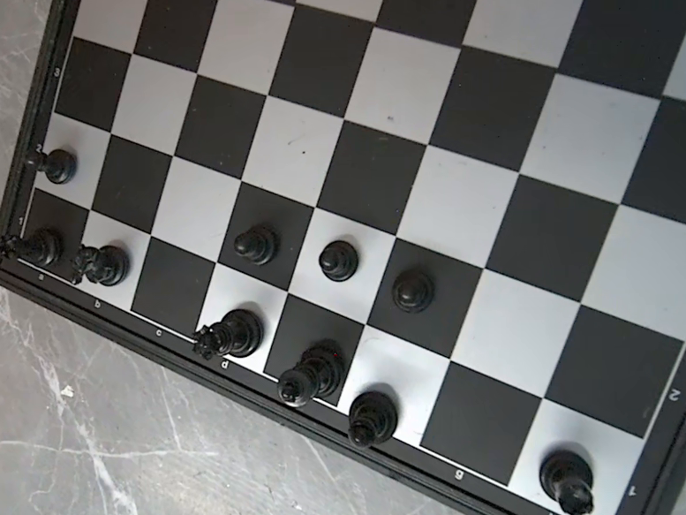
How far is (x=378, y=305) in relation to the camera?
0.245 meters

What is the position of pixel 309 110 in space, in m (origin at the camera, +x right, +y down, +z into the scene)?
(-0.016, -0.057, 0.254)

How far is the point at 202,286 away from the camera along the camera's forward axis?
0.262 m

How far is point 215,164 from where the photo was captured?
0.263 meters

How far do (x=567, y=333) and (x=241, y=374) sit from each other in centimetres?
13.2

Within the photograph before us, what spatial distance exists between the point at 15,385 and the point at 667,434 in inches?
12.14

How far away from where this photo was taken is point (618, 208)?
0.750 ft

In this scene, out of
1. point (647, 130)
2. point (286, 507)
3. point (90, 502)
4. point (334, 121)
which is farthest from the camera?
point (90, 502)

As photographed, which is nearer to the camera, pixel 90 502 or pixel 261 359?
pixel 261 359

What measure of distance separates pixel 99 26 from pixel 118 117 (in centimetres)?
4.3

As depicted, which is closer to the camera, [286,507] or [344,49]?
[344,49]

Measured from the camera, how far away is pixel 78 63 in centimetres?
28.0

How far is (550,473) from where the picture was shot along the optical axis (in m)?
0.223

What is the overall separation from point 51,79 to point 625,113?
0.252 meters

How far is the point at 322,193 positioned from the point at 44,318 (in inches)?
6.73

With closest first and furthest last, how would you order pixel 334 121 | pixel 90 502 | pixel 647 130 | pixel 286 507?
pixel 647 130, pixel 334 121, pixel 286 507, pixel 90 502

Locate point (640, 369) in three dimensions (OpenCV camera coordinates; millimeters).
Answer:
(105, 39, 225)

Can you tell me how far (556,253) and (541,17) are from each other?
0.082 metres

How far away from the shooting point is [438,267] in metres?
0.241

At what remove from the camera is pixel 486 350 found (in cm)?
23.6

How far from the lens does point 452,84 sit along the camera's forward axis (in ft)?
0.794

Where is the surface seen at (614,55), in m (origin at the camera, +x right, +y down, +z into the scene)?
(0.095, -0.067, 0.231)

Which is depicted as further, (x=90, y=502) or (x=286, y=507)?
(x=90, y=502)
